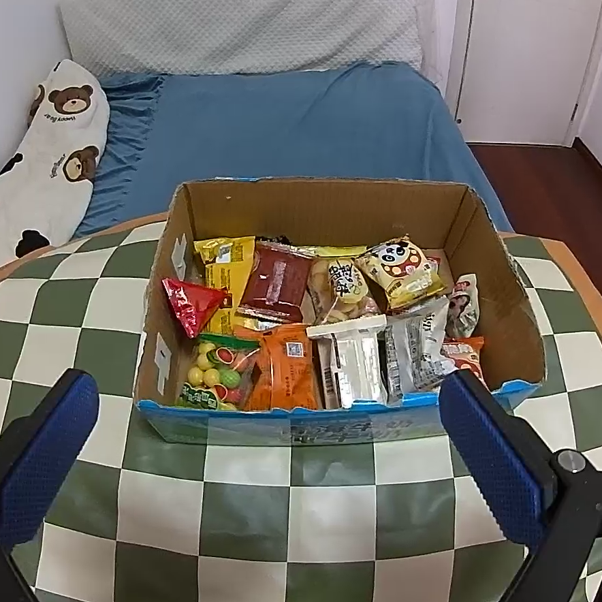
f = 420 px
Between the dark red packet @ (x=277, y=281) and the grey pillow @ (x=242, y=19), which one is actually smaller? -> The dark red packet
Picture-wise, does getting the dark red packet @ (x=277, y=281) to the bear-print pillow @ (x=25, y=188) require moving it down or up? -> Up
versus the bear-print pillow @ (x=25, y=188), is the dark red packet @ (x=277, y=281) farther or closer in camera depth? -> Closer
